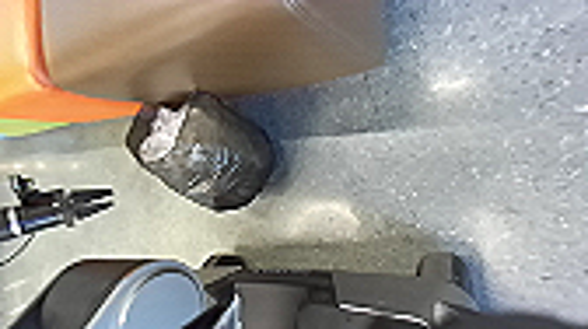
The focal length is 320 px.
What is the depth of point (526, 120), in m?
0.561
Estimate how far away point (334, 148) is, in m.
0.759
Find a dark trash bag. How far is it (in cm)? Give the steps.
Pixel: (211, 159)
Edges: (174, 186), (228, 108)
Size in pixels = sqrt((228 - 174)**2 + (186 - 108)**2) = 95 px
Real size ~ 20.2 cm
Distance = focal length * real size / size in pixels = 320 * 20.2 / 95 = 68.0 cm
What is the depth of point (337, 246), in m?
0.763
